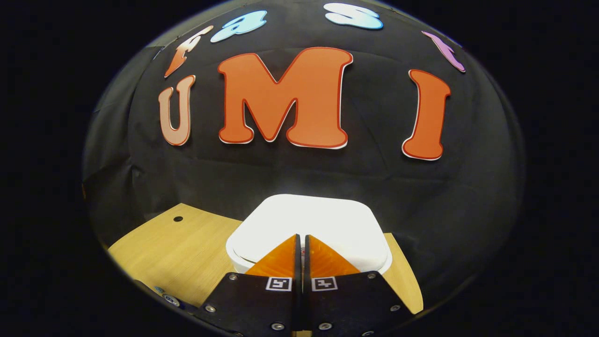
Give me the difference in range between the point at (x=291, y=144) and the point at (x=299, y=276), the first being farther.

About 28.4cm

what depth is the point at (x=384, y=134) at

About 30.6cm

How far is the point at (x=264, y=88) from where the picture was taken?

About 30.5cm

Camera distance of the point at (x=272, y=121)?

About 33.9cm

